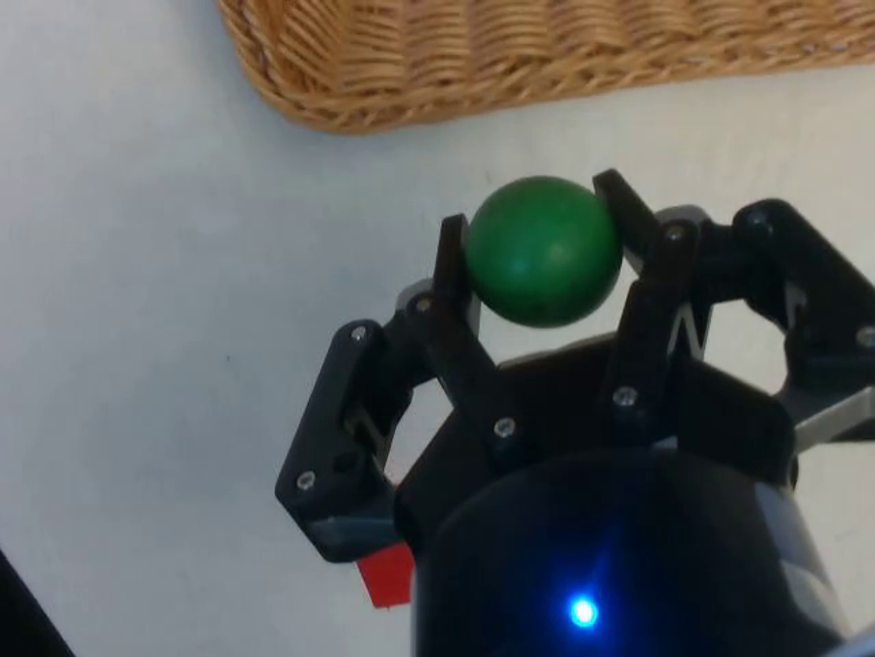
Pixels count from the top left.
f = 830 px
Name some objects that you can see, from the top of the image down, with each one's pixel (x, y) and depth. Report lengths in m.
1. wicker basket: [337, 66], 0.307 m
2. red block: [387, 575], 0.468 m

